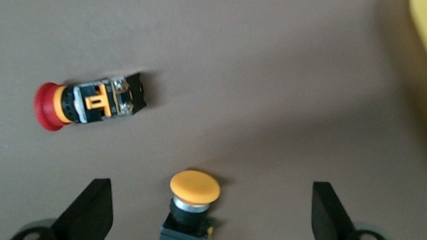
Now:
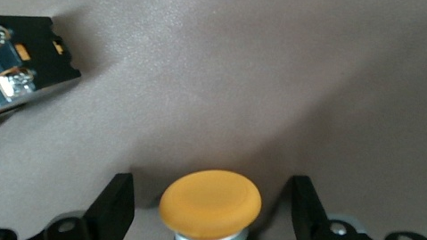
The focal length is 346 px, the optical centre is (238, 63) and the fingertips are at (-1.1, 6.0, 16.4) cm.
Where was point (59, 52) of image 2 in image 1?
[140, 91]
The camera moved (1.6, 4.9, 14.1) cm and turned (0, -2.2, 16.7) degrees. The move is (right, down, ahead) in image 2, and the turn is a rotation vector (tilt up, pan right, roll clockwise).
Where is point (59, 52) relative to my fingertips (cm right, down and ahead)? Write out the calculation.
In image 1: (140, 91)
Lens distortion: small
Corrected for the turn = (140, 91) rotated by (0, 2.2, -16.7) degrees = (166, 116)
Shift in x = 166 - 59 = 107 px
Pixels from centre = 166 - 238 = -72 px
Depth = (focal length · move right - pixels from centre · move ahead) / shift = (346 · 1.6 - (-72) · 14.1) / 107 = (553.6 - (-1015.2)) / 107 = 1568.8 / 107 = 14.7 cm
Right of the camera = (x - centre x) · depth / focal length = (59 - 238) · 14.7 / 346 = -7.6 cm
Down from the camera = (y - centre y) · depth / focal length = (52 - 63) · 14.7 / 346 = -0.5 cm
Offset = (right, down, depth) - fingertips = (-7.6, -0.5, 14.7) - (-1.1, 6.0, 16.4) = (-6.5, -6.5, -1.7) cm
Would closing now pinch that exact spot? no
